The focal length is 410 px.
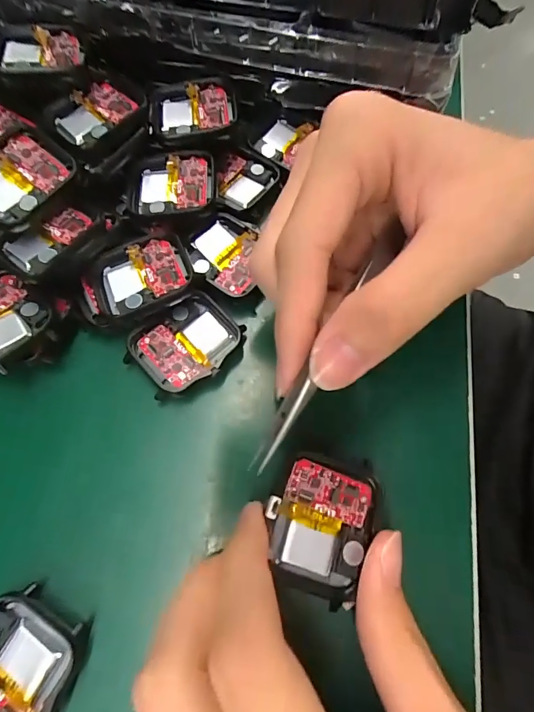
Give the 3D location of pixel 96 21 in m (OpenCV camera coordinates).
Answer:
(-0.082, -0.162, 0.196)

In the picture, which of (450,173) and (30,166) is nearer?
(450,173)

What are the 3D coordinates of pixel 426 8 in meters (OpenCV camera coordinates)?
(0.072, -0.156, 0.182)

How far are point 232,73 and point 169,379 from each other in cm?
16.8

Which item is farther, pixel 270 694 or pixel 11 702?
pixel 11 702

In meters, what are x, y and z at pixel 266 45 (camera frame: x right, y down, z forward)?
(0.000, -0.152, 0.198)

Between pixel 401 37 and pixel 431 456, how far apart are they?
0.633 ft

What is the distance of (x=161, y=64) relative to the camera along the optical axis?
8.32 inches

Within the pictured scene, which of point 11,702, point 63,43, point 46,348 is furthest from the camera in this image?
point 63,43

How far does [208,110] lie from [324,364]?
0.155 meters

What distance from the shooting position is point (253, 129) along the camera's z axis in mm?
234

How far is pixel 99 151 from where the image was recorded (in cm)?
18.5

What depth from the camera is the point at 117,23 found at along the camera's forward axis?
19.7cm

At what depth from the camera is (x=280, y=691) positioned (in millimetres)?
92

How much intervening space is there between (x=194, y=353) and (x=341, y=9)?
0.171 metres

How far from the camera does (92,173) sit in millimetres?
183

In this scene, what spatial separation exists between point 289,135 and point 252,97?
0.091 ft

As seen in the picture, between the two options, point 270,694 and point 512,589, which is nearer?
point 270,694

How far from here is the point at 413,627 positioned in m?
0.121

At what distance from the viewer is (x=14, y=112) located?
0.194 metres

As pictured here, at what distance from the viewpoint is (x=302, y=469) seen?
0.469ft

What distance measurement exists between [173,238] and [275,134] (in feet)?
0.318

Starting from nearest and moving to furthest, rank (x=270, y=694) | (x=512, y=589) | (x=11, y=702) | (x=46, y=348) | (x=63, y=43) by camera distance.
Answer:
(x=270, y=694) → (x=11, y=702) → (x=46, y=348) → (x=63, y=43) → (x=512, y=589)
